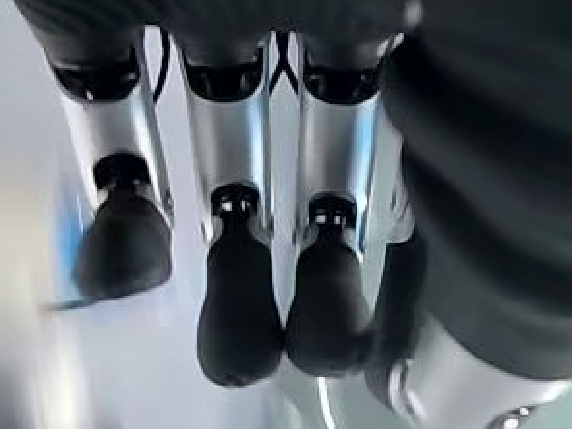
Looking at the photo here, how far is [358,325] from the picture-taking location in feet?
0.403

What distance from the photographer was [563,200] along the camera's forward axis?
6.5 cm

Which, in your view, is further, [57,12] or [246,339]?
[246,339]

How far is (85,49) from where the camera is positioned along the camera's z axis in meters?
0.106

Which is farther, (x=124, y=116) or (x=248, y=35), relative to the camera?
(x=124, y=116)

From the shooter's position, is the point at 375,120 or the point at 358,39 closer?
the point at 358,39

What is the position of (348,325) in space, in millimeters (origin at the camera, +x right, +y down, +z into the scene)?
(13, 23, 123)

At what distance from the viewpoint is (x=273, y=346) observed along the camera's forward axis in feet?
0.415

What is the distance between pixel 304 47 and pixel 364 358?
0.062 meters

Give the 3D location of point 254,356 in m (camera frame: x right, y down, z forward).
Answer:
(-0.007, 0.030, 0.124)

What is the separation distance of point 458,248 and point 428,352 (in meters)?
0.033

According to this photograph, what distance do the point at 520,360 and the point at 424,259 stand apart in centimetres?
2.3

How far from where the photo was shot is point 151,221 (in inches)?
5.15

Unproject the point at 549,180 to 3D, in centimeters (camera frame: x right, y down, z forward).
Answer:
(2.8, -0.3, 6.5)

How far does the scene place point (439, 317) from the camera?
0.100 meters

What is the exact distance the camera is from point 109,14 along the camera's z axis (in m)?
0.087

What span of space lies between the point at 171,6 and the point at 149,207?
58 millimetres

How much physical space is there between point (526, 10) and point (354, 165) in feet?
0.271

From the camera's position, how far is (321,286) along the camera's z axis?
12.9 cm

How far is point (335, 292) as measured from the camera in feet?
0.419

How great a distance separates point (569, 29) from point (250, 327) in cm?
9.0
